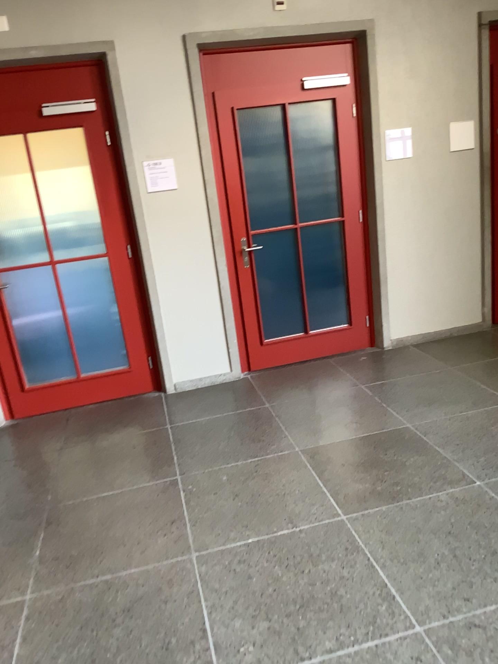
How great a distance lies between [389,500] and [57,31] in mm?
3425

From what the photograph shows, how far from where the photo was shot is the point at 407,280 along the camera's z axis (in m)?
4.53

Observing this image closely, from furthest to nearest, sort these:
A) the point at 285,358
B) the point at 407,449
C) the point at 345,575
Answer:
1. the point at 285,358
2. the point at 407,449
3. the point at 345,575

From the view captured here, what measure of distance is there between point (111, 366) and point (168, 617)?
241 cm

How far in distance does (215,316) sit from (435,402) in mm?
1705

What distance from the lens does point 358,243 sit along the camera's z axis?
4.40 meters

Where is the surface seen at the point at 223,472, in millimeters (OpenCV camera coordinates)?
(-147, 773, 3008)

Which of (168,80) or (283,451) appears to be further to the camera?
(168,80)

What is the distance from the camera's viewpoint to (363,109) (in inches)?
162

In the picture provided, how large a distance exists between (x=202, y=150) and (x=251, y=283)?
3.40 ft

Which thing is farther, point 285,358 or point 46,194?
point 285,358

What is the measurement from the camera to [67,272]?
3953mm

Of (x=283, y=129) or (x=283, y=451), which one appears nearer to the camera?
(x=283, y=451)

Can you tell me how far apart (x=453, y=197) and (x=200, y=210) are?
6.75ft

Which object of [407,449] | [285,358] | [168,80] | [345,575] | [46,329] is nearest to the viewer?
[345,575]

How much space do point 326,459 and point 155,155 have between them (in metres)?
2.34

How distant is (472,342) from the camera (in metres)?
4.49

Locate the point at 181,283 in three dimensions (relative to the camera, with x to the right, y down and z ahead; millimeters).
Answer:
(-507, -350, 4090)

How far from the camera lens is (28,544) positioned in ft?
8.50

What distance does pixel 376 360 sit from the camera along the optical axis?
14.4 feet

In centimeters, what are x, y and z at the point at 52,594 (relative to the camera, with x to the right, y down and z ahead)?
(-81, 108, 225)

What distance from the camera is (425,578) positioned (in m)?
2.09

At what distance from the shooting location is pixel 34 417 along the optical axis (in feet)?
13.4
